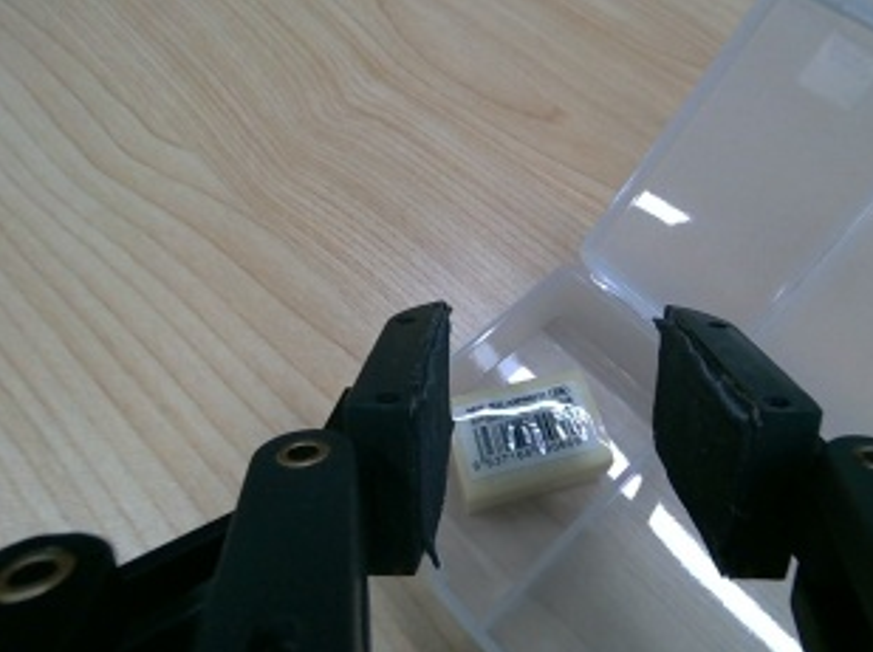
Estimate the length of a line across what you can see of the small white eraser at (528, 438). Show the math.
Real size ~ 2.4 cm
Edges: (515, 384), (542, 491)
Size in pixels = sqrt((542 - 515)**2 + (491 - 384)**2) = 110 px
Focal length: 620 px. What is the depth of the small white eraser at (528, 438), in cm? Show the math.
Depth = focal length * real size / size in pixels = 620 * 2.4 / 110 = 13.5 cm
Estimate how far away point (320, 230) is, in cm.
17.0
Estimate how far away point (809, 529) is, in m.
0.072
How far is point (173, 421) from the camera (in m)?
0.140
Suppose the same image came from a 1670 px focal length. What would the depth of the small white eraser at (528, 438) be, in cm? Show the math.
Depth = focal length * real size / size in pixels = 1670 * 2.4 / 110 = 36.4 cm
